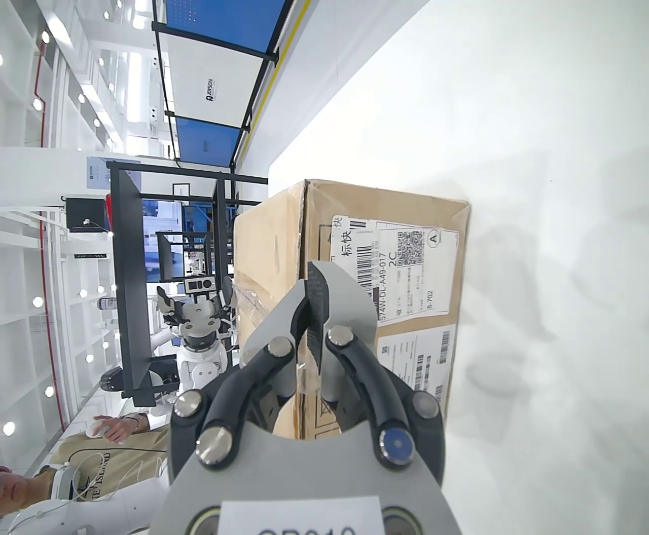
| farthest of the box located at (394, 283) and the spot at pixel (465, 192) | The spot at pixel (465, 192) |
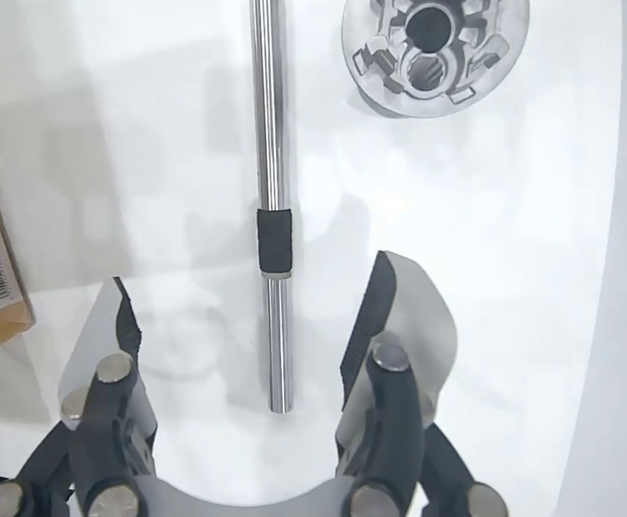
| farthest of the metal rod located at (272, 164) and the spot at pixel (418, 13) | The metal rod located at (272, 164) |
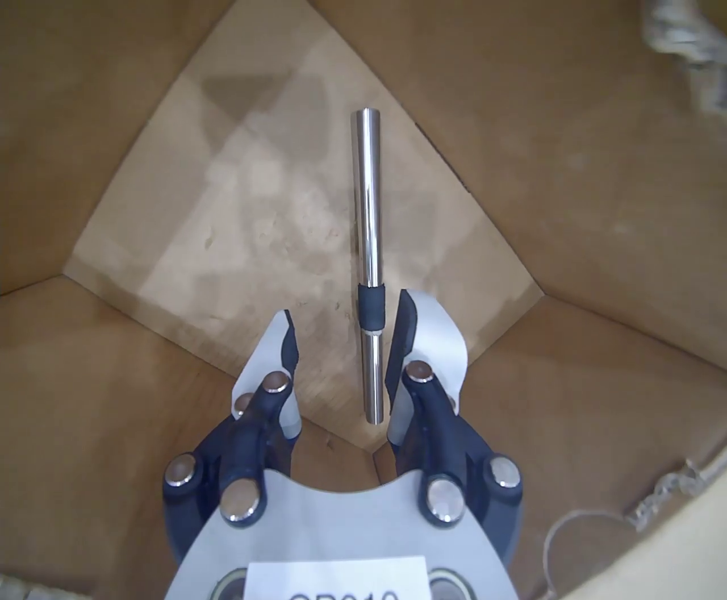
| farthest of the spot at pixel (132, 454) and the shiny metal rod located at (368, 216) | The shiny metal rod located at (368, 216) |
